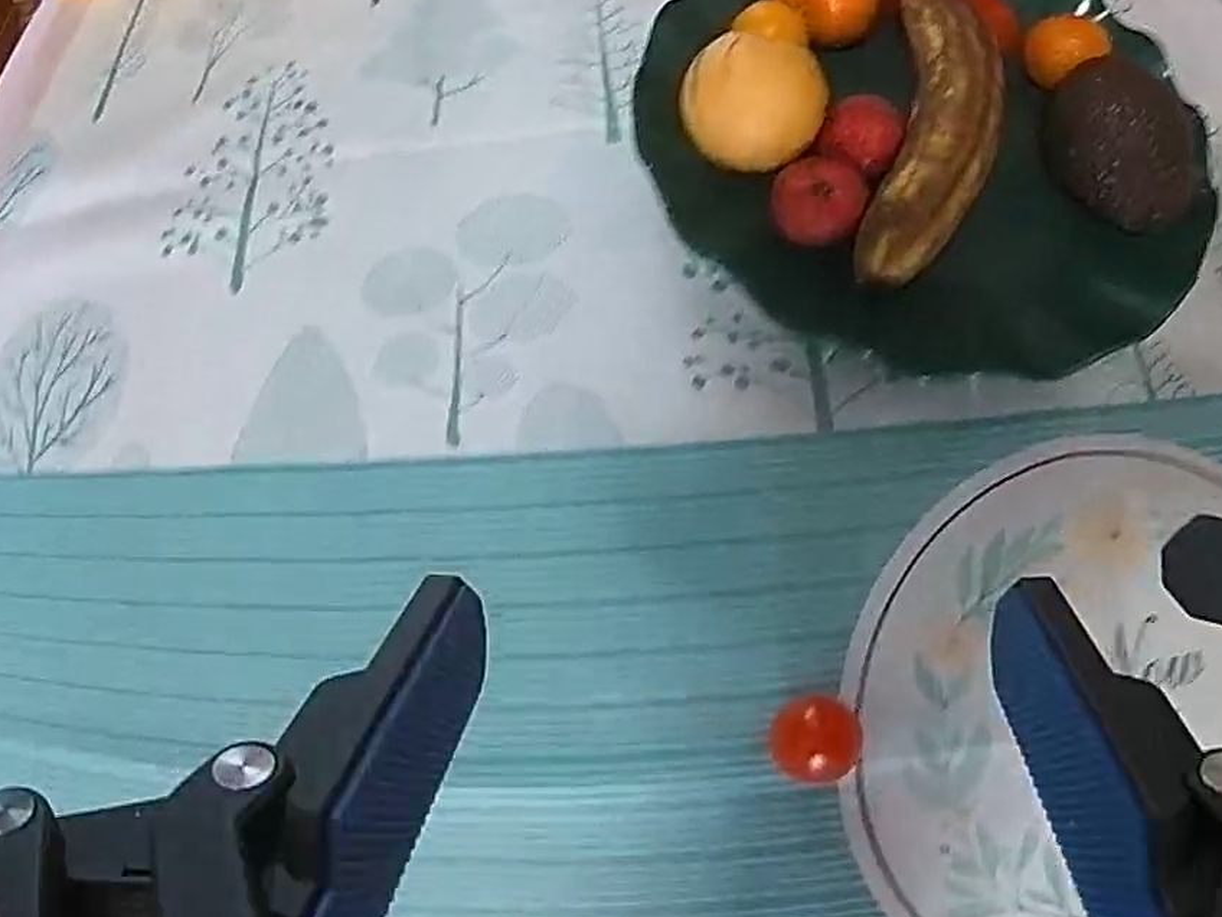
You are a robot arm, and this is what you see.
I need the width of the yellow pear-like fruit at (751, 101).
Around 0.054 metres

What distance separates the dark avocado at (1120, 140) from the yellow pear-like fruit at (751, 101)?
Around 0.138 metres

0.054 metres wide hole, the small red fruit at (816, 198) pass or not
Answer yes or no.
Yes

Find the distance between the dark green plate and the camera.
Around 0.322 metres

